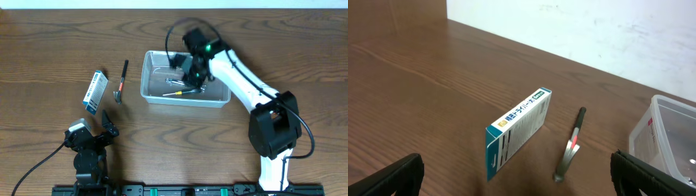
How far does the small hammer seen at [570, 147] sit from the gripper fingertips (centimetres)?

18.7 cm

